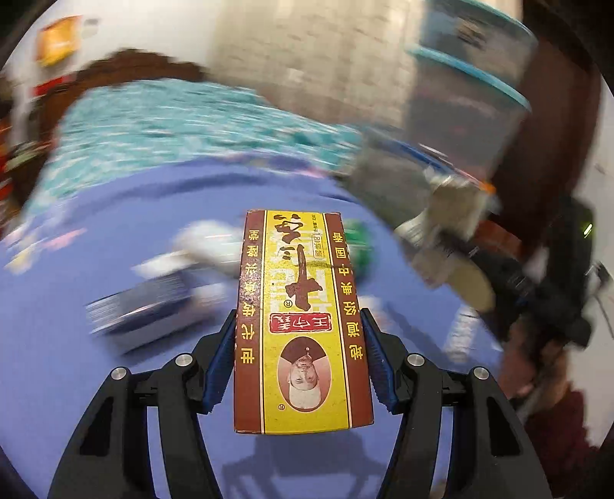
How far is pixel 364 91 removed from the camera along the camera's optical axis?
3.445 feet

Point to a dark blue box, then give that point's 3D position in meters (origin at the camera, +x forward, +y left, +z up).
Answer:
(142, 311), at (0.172, 0.141, -0.047)

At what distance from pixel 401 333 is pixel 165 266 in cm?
32.6

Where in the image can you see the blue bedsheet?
[96,384]

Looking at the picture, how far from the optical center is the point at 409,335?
28.1cm

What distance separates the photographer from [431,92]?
44.6 cm

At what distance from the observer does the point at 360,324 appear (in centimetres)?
10.4

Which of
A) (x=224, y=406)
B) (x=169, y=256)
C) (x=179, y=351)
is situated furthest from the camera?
(x=169, y=256)

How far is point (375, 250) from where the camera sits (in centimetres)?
40.4

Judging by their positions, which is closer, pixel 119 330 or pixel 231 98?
pixel 119 330

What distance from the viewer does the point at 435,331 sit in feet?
0.968

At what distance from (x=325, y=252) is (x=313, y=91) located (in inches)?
60.99

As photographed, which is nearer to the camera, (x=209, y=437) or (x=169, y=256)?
(x=209, y=437)

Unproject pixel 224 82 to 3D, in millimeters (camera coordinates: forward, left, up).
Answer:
(1649, 710, 1624)

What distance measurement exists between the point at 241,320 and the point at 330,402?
0.051 metres

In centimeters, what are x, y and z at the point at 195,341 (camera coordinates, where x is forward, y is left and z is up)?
(21.6, 10.9, -8.5)

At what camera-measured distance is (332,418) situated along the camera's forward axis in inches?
3.03

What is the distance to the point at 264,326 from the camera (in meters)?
0.098

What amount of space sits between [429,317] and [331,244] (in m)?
0.276
